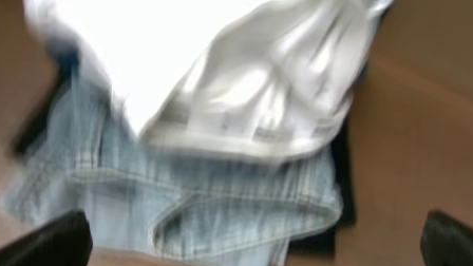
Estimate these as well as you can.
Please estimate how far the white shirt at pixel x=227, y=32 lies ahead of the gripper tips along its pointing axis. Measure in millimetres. The white shirt at pixel x=227, y=32 lies ahead of the gripper tips, along the gripper axis, by 133 millimetres.
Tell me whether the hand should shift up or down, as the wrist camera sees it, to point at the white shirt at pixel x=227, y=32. Seen from the hand camera, aiming at the white shirt at pixel x=227, y=32 calls for a shift up.
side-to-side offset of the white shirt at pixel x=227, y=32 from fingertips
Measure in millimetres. The arm's lateral step to align the jaws with the white shirt at pixel x=227, y=32 is 19 millimetres left.
